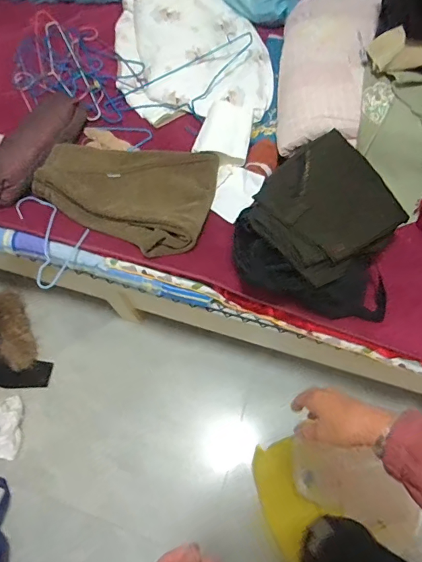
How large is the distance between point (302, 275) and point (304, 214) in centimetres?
11.7

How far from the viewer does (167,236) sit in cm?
90.6

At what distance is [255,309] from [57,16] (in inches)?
45.35

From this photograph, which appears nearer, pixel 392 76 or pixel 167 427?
pixel 392 76

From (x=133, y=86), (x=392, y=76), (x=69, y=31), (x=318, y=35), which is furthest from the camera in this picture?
(x=69, y=31)

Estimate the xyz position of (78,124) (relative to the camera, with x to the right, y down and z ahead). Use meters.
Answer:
(-0.348, -0.413, 1.092)

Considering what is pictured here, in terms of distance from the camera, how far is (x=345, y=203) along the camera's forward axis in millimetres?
781

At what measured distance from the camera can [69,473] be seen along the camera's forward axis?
1.206 m

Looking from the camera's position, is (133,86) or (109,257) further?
(133,86)

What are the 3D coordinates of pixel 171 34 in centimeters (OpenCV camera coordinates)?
(-11.2, -69.9, 115.7)

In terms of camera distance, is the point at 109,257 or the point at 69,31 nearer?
the point at 109,257

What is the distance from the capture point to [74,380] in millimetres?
1268

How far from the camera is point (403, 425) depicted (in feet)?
1.544

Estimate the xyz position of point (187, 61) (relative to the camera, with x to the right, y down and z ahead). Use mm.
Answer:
(-65, -602, 1122)

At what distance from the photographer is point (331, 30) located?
1.042 m

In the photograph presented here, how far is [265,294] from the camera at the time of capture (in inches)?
34.19

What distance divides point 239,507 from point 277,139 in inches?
38.63

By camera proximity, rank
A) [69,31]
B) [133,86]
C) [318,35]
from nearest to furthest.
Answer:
[318,35] < [133,86] < [69,31]

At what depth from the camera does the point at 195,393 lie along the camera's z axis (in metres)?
1.279

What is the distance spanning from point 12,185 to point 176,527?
97.1 centimetres

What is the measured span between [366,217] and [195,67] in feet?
2.225

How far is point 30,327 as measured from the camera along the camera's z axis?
1333mm

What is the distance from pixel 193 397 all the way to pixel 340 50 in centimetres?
101.9
